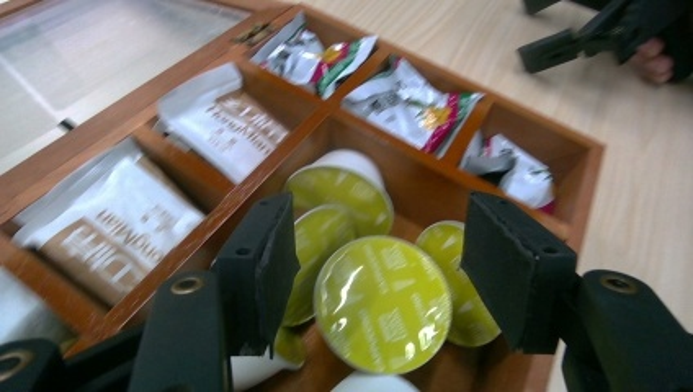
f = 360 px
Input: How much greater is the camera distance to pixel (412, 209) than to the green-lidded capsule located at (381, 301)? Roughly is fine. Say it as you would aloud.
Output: Five centimetres.
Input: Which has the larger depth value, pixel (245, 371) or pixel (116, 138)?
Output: Pixel (116, 138).
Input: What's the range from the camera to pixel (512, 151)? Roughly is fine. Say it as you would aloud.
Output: Twenty centimetres.
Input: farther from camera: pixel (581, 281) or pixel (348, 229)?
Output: Pixel (348, 229).
